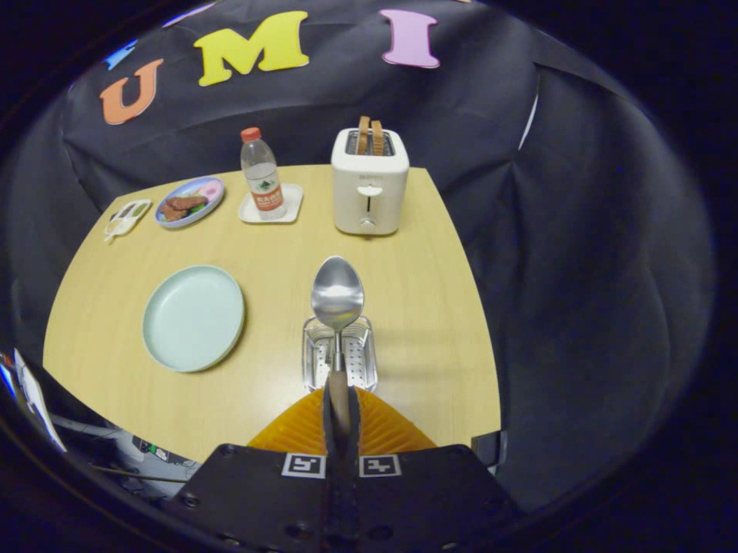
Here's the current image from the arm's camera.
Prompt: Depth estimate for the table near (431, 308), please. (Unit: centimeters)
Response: 38.3cm

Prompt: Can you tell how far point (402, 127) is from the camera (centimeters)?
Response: 60.8cm

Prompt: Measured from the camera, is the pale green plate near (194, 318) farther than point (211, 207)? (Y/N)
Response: N

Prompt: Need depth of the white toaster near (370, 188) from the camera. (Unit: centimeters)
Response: 35.3cm

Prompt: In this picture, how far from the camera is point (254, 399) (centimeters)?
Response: 27.5cm

